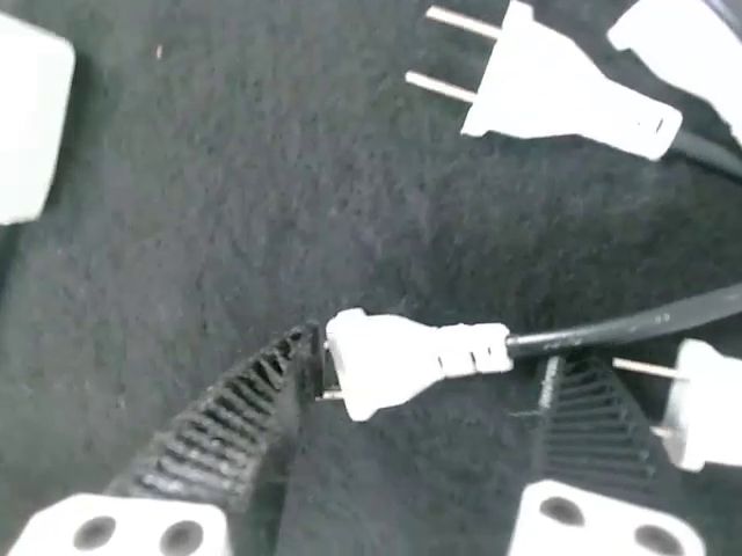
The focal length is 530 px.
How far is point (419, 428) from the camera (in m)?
0.124
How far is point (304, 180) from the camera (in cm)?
12.3
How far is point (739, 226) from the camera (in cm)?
9.8
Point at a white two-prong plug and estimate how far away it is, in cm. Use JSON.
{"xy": [407, 363], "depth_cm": 11.3}
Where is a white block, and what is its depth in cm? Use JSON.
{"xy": [29, 115], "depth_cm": 12.9}
